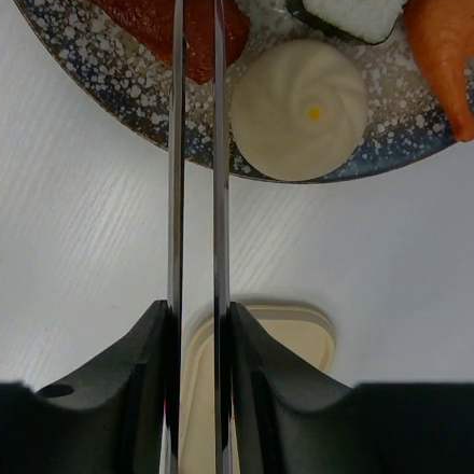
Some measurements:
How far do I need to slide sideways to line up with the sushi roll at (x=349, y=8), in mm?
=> 59 mm right
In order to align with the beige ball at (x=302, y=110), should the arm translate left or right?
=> right
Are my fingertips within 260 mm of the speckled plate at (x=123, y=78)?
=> yes
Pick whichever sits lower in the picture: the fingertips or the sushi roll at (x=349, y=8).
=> the fingertips
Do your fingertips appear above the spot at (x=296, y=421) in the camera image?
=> yes
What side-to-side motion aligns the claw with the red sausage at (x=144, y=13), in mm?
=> 20 mm left
